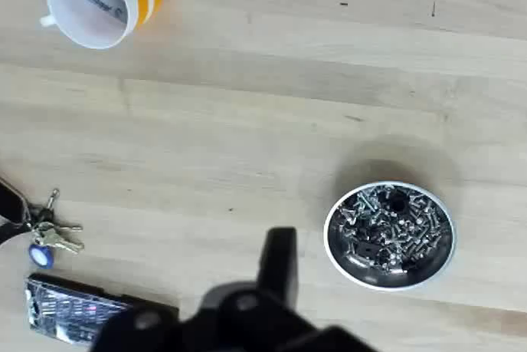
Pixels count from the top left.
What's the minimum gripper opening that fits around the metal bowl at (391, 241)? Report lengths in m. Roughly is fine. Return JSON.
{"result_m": 0.15}
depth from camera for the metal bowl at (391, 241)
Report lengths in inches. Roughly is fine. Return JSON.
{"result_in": 26}
